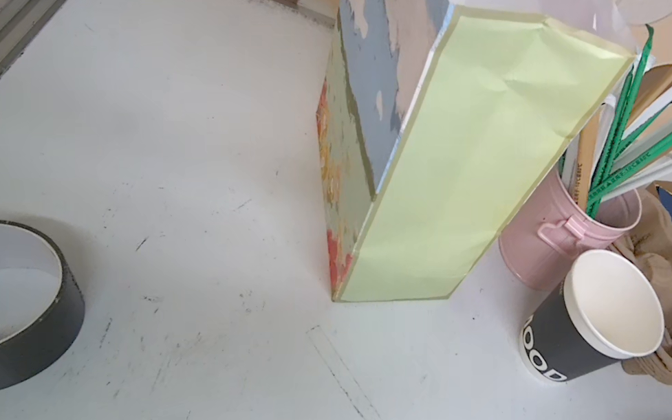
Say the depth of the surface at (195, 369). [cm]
35.5 cm
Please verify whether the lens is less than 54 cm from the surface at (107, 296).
yes
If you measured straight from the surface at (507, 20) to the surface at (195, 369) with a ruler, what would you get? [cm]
29.8 cm
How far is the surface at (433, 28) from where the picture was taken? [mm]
205 mm
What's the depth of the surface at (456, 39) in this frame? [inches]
7.9 in
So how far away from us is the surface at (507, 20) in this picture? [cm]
19.7 cm
